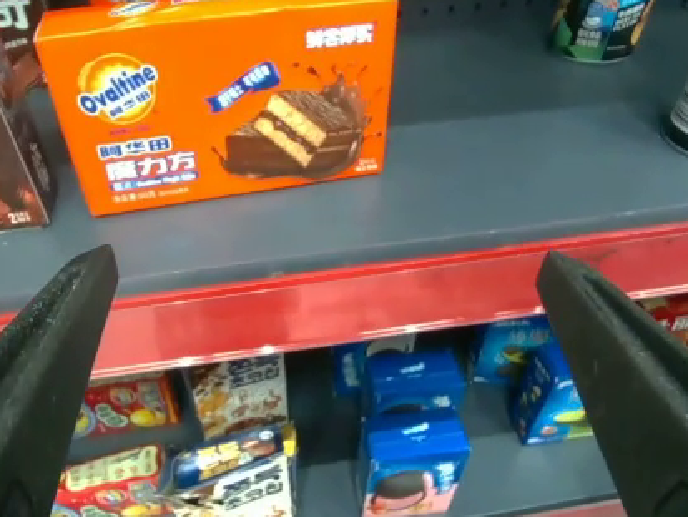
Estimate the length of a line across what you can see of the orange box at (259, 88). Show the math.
True size ≈ 17.0 cm
Endpoints: (58, 116), (391, 71)
Size in pixels = sqrt((391 - 58)^2 + (116 - 71)^2) = 336 px
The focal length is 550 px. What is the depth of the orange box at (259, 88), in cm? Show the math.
Depth = focal length * true size / size in pixels = 550 * 17.0 / 336 = 27.8 cm
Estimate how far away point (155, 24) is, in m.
0.25
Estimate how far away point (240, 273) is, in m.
0.28
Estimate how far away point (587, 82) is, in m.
0.42
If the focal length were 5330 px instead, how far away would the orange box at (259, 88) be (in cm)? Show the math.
Depth = focal length * true size / size in pixels = 5330 * 17.0 / 336 = 269.7 cm
